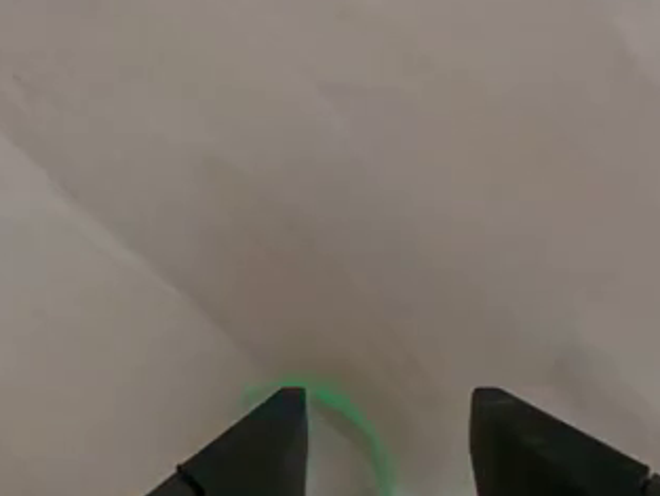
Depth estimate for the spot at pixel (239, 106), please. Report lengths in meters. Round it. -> 0.13 m.
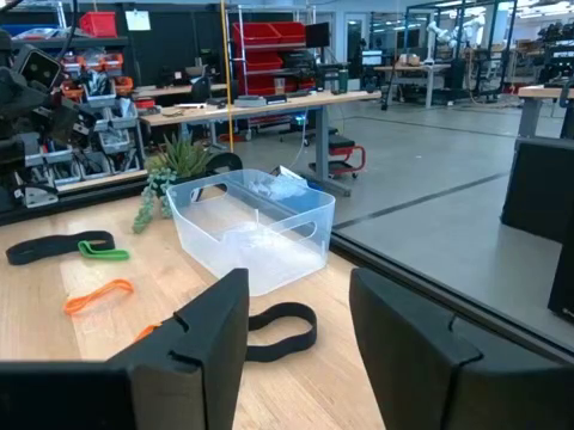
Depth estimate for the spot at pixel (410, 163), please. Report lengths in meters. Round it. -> 3.81 m.
